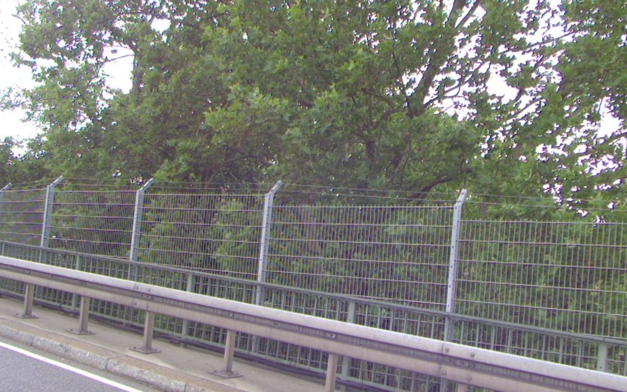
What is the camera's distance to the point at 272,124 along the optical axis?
8.01m

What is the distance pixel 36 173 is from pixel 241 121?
9624mm

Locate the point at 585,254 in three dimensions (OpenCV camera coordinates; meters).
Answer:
(2.81, 0.57, 5.55)

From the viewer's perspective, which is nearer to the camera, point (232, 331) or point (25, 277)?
point (232, 331)

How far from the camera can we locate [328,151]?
8.41m

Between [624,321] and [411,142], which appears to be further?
[411,142]

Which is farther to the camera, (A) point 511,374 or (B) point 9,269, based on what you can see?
(B) point 9,269

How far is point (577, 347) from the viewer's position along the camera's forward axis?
5.52 m

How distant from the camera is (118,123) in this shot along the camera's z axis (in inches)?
540

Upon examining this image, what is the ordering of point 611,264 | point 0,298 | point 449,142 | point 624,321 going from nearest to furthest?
1. point 624,321
2. point 611,264
3. point 449,142
4. point 0,298

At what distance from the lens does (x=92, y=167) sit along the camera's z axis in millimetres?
13364

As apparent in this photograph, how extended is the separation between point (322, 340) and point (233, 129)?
450 cm

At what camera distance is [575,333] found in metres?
5.62

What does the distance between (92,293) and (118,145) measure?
617 centimetres

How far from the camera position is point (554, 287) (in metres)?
6.15

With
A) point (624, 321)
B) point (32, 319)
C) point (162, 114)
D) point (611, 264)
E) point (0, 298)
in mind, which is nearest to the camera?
point (624, 321)

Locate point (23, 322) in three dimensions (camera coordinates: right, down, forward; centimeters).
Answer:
(-409, 172, 768)

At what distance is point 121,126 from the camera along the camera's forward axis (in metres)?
13.9

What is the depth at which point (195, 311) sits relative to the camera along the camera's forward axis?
20.5 ft

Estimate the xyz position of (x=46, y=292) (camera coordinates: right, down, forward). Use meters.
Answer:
(-4.49, 1.58, 9.25)

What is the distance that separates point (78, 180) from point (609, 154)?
11.1 metres

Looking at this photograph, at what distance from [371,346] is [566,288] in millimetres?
2494

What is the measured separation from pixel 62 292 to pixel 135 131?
5.72 metres
